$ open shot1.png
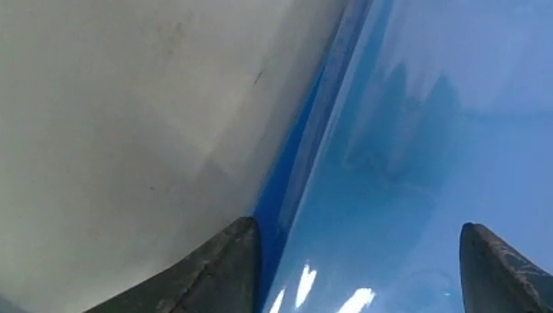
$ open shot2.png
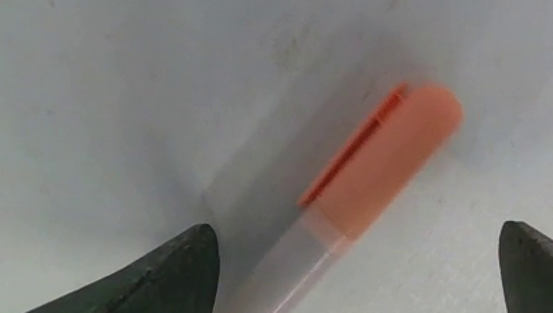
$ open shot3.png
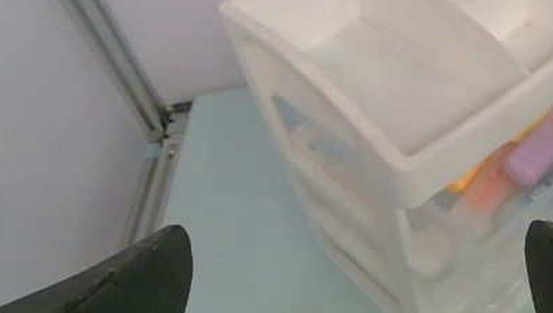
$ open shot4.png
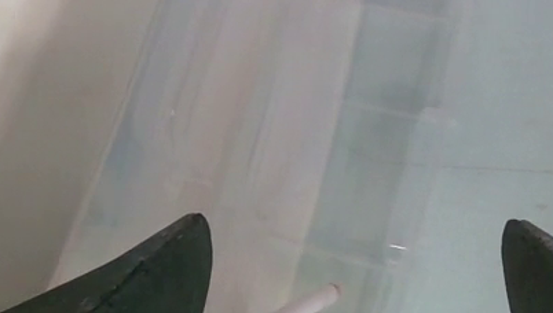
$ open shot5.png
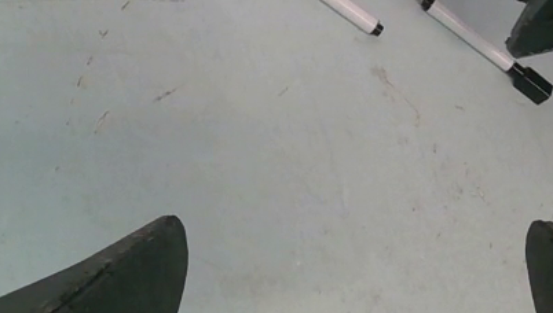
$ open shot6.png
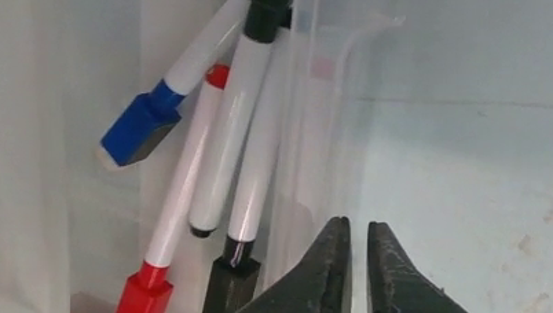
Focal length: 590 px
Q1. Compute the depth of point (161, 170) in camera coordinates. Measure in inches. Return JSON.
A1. {"value_in": 8.4}

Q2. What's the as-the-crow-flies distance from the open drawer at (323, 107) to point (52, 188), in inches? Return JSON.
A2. {"value_in": 4.8}

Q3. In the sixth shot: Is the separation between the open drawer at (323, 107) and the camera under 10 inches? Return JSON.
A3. {"value": true}

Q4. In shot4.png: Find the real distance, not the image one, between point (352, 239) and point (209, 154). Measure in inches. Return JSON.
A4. {"value_in": 5.2}

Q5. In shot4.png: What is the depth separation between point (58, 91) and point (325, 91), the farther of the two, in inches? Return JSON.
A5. {"value_in": 8.7}

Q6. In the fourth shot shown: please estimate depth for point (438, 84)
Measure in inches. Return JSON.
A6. {"value_in": 12.7}

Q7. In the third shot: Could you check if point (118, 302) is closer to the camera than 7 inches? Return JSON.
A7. {"value": true}

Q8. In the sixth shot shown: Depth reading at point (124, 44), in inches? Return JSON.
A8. {"value_in": 8.3}

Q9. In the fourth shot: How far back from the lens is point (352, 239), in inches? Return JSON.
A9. {"value_in": 12.2}

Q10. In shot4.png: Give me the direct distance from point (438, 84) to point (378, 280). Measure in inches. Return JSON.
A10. {"value_in": 4.5}

